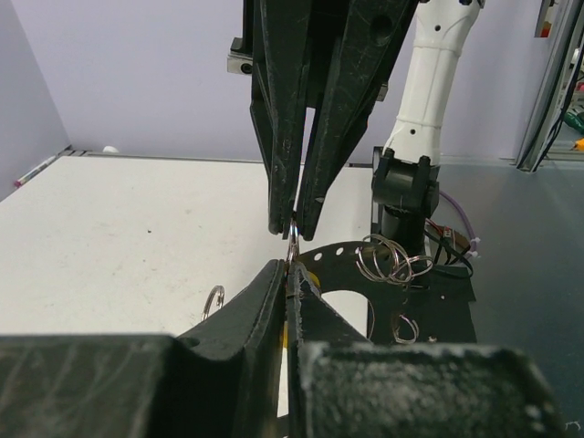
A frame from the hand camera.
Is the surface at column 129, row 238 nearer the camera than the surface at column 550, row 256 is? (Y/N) N
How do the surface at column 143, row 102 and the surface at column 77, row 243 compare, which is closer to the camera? Looks like the surface at column 77, row 243.
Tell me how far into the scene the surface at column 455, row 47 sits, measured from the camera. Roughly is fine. 18 inches or so.
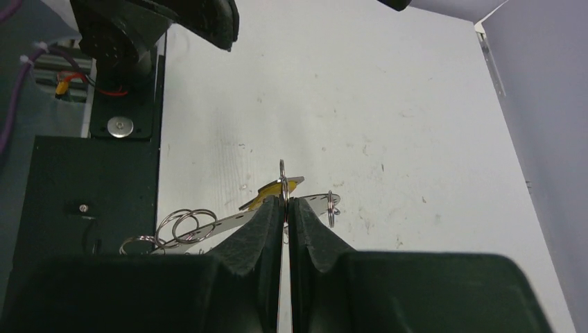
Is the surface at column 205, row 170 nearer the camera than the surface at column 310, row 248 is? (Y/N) N
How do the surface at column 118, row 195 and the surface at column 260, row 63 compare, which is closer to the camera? Looks like the surface at column 118, row 195.
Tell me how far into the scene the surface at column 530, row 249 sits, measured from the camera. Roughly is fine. 22 inches or so.
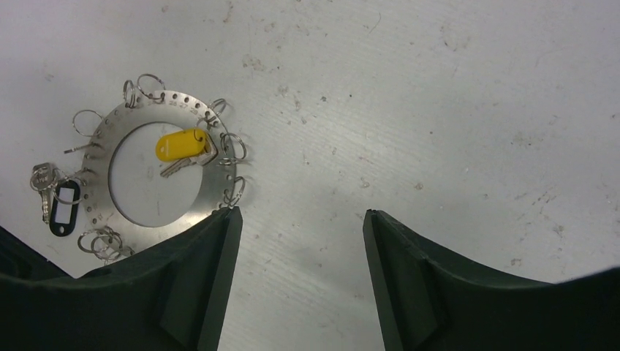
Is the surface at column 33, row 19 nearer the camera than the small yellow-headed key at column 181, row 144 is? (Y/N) N
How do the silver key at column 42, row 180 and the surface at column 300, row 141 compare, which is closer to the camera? Looks like the surface at column 300, row 141.
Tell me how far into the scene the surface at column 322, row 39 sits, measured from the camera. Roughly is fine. 10 inches or so.
